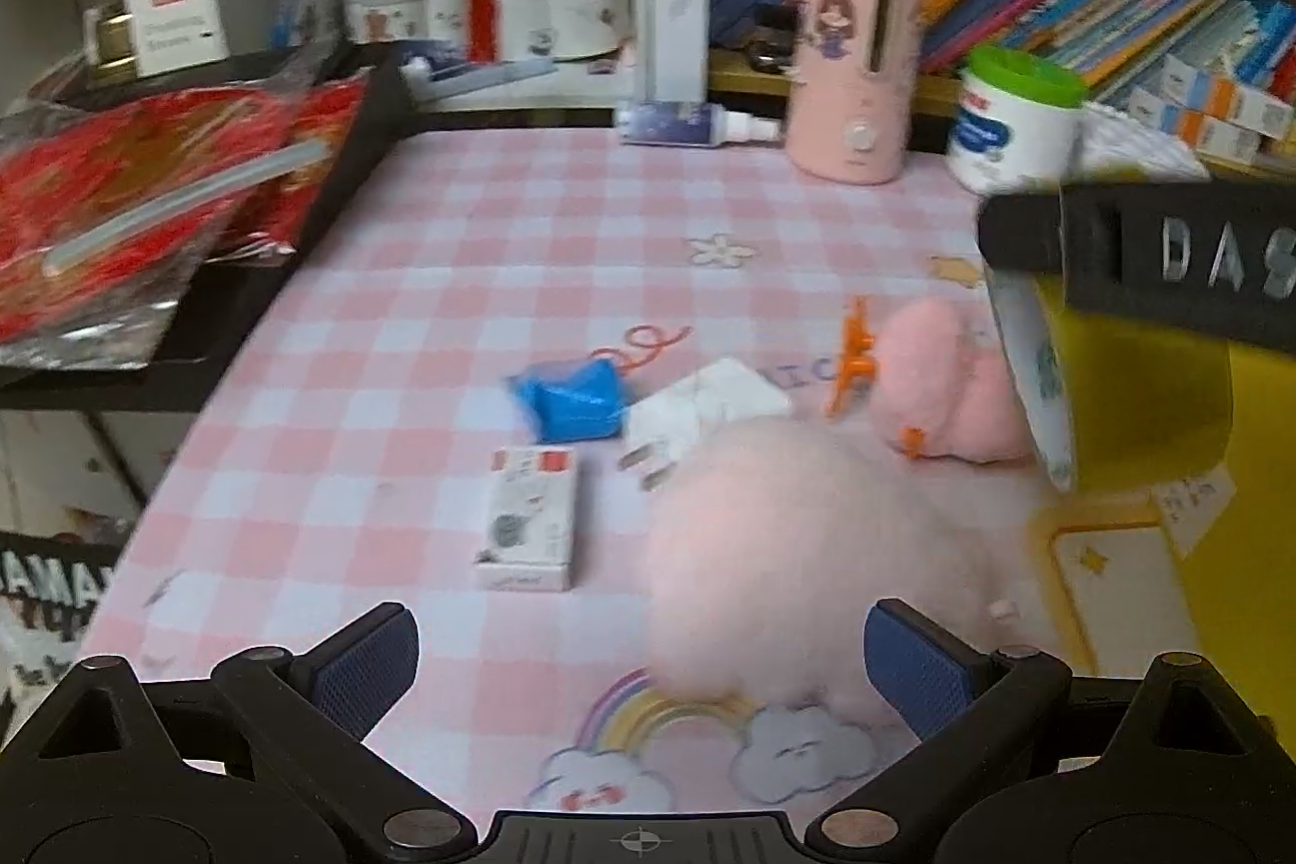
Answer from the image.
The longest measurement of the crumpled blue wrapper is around 4.2 centimetres.
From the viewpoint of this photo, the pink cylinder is 42.3 centimetres away.
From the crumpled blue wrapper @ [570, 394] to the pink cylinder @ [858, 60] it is 30.8 centimetres.
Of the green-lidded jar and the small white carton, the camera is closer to the small white carton.
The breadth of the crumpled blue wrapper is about 2.9 centimetres.
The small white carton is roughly 3.1 centimetres across.
